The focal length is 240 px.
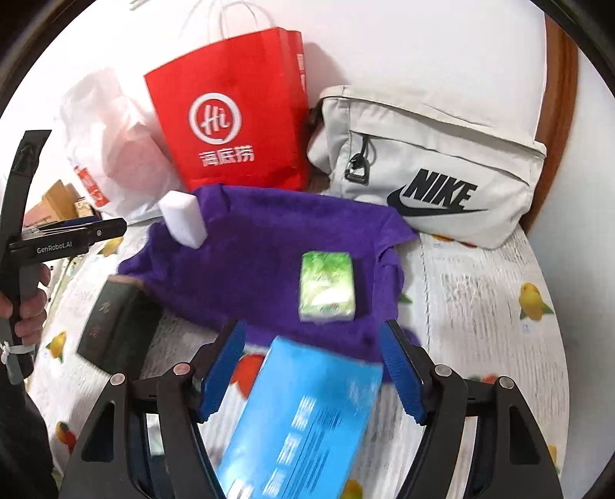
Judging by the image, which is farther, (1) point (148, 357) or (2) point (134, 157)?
(2) point (134, 157)

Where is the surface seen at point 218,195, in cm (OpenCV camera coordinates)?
(-15.6, -10.9, 36.0)

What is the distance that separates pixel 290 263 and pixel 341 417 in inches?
7.62

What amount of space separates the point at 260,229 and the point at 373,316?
0.665 feet

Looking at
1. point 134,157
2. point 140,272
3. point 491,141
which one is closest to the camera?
point 491,141

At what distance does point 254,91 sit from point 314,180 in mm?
200

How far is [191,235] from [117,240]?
0.249 m

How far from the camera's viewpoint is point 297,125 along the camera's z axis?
0.984 feet

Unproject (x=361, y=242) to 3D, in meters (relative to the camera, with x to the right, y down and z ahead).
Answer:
(0.063, -0.023, 0.301)

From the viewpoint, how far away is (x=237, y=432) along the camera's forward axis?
12.9 centimetres

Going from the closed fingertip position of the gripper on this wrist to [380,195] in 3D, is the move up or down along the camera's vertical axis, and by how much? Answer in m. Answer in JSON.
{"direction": "up", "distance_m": 0.122}

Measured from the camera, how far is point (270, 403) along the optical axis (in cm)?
14.2

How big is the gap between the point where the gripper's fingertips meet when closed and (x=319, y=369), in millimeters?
47

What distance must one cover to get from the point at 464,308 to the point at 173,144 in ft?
1.612

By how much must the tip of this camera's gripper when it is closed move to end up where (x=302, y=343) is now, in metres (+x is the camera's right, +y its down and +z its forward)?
(-0.011, 0.044, 0.091)

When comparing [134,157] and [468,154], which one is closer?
[468,154]

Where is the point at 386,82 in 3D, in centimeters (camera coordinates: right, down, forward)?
(12.6, -30.3, 30.2)

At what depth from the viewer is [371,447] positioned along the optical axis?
0.155 m

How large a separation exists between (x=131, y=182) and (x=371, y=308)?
0.428 metres

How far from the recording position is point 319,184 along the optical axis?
40.7 centimetres

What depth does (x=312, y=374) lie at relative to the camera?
0.500ft

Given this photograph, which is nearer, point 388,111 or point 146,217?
point 388,111

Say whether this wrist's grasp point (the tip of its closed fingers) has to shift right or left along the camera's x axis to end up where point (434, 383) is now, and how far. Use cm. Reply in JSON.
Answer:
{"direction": "right", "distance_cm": 4.2}

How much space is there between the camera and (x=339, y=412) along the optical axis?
133 mm

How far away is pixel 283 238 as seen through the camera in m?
0.320

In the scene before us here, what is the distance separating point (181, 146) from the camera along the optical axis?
317mm

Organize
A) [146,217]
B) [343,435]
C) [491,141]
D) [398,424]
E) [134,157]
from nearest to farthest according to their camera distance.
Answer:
1. [343,435]
2. [398,424]
3. [491,141]
4. [134,157]
5. [146,217]
